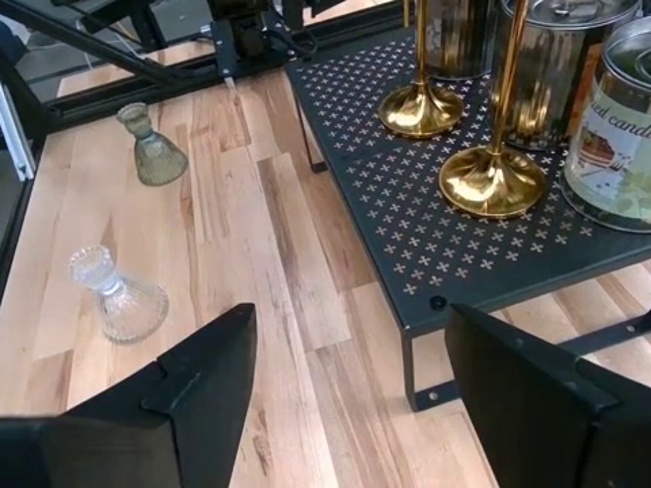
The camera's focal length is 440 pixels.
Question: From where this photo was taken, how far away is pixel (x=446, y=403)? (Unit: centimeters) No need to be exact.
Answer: Approximately 34 cm.

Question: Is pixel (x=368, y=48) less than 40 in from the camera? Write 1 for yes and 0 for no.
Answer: 1

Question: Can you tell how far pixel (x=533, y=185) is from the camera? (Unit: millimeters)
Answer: Approximately 281 mm.

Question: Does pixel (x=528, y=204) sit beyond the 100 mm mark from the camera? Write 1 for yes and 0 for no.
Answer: 1

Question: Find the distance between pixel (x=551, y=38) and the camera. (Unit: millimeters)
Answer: Approximately 256 mm.

